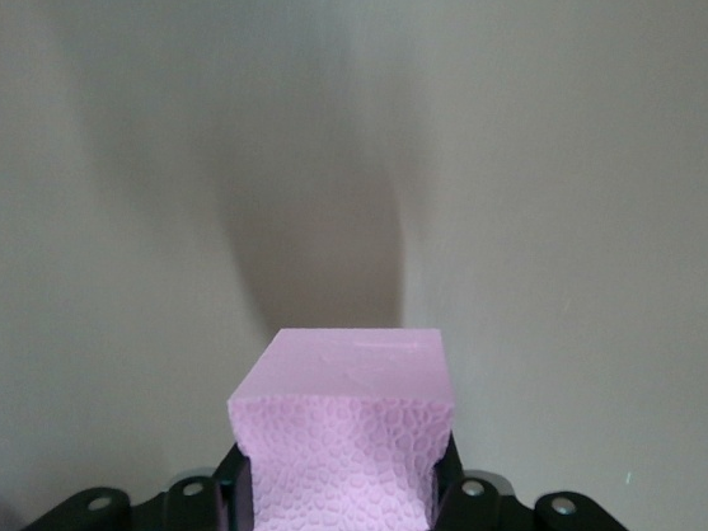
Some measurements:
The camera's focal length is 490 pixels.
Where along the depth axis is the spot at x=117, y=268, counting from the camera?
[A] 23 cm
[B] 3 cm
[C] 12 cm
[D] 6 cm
A
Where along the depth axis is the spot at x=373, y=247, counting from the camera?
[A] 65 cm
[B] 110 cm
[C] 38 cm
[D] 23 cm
D
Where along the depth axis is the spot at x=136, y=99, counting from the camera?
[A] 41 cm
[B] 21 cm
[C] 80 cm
B
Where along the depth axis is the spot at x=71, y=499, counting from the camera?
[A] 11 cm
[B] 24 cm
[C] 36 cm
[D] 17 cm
A
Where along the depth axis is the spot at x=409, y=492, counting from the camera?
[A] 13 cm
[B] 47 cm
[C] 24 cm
A
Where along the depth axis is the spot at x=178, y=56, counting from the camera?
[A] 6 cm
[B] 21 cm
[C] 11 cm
B
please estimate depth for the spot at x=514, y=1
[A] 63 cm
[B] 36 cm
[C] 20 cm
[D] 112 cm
C
